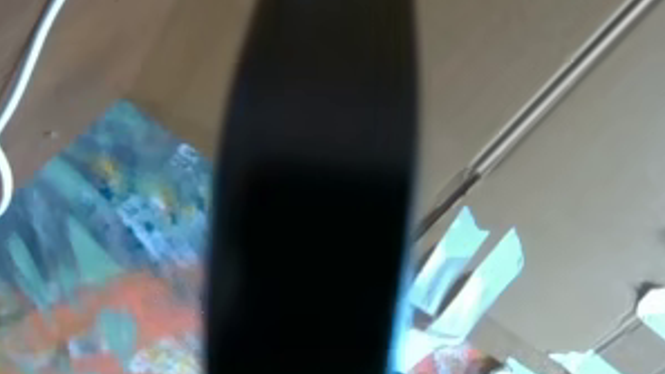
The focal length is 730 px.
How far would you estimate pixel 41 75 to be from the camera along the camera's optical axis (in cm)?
57.3

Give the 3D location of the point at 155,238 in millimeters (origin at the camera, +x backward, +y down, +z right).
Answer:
(-1152, 82, -284)

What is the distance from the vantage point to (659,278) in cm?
99.2

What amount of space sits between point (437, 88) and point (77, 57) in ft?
1.48

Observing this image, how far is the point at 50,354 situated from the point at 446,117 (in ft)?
2.86

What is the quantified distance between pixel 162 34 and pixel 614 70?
22.13 inches

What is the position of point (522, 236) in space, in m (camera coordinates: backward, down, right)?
(-0.999, 0.066, 0.254)

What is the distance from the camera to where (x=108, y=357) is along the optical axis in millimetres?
1292

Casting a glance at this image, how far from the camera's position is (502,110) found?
914 millimetres

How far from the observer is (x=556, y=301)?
1041mm

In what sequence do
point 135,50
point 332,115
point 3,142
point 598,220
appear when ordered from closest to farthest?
point 332,115 → point 3,142 → point 135,50 → point 598,220

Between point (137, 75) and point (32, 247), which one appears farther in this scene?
point (32, 247)

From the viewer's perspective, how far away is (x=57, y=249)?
1.20 m

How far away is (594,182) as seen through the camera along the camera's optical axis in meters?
0.94

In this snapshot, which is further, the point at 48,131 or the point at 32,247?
the point at 32,247

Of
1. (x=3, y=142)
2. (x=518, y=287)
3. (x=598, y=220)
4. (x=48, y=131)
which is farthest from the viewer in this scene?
(x=518, y=287)

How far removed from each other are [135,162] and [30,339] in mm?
468

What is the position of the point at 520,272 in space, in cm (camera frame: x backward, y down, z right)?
(-102.8, 11.8, 25.8)

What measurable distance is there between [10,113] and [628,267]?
0.80 meters

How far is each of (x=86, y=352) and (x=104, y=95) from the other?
0.63m

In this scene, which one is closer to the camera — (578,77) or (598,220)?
(578,77)

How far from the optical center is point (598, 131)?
905 millimetres

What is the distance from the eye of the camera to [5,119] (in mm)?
531
